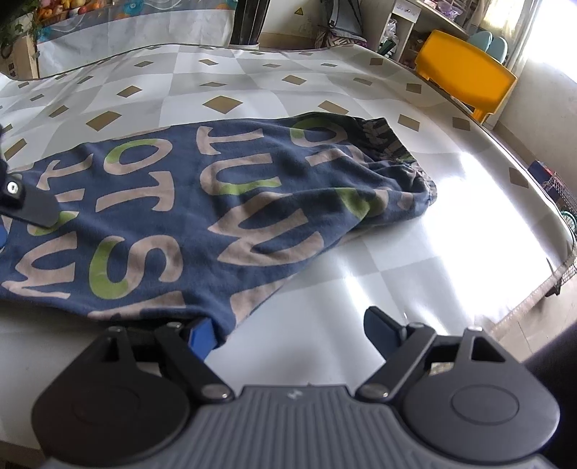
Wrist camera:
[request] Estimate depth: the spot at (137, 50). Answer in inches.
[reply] 21.8 inches
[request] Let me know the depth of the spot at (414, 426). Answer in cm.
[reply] 4.3 centimeters
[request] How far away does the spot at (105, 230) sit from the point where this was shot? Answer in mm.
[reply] 173 millimeters
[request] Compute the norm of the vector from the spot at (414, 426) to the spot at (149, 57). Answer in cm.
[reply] 84.9 centimeters
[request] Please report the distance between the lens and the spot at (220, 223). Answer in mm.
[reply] 201 millimeters
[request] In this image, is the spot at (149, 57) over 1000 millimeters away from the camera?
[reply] no
